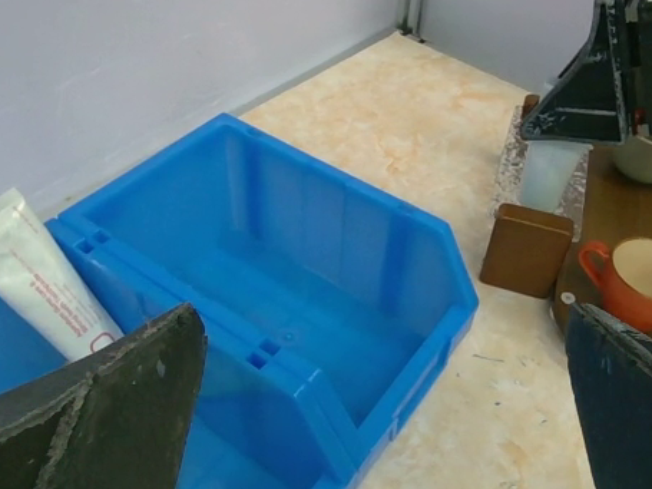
The pale toothpaste tube @ x=5, y=245 - right of the hand or not?
nope
how far ahead of the gripper tips is the orange cup @ x=645, y=278 along its axis
(in m) Leave out the unit.
0.180
Along the gripper's pointing direction, how far is the fingertip plane from the pale toothpaste tube @ x=5, y=245? (in m) Leave out the unit.
0.142
Distance the end effector must still advance to draw even with the blue bin @ x=317, y=264? (in m) Leave out the unit.
0.230
how far sideways is the blue bin @ x=317, y=264 from the tool tip
(in m)
0.055 left
